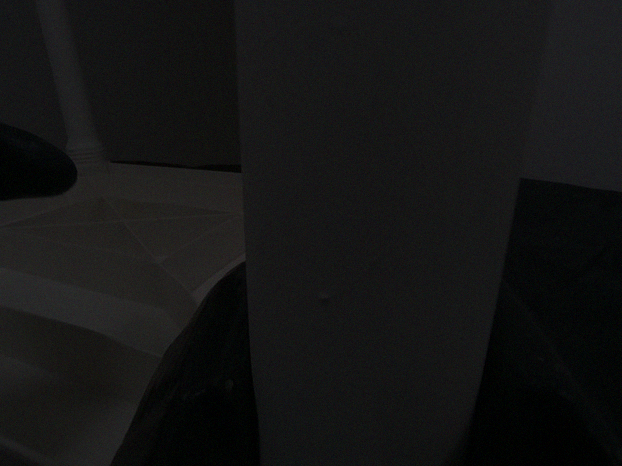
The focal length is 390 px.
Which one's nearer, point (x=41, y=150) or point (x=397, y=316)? Point (x=397, y=316)
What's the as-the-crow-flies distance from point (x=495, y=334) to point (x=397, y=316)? Approx. 0.019 metres
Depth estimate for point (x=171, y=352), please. Approx. 0.063 metres
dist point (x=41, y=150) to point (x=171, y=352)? Approx. 0.077 metres
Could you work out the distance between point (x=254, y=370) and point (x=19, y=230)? Approx. 0.317 metres
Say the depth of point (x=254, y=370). Approx. 0.061 metres
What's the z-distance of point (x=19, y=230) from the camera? Approx. 0.296 metres
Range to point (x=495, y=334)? Approx. 0.060 metres
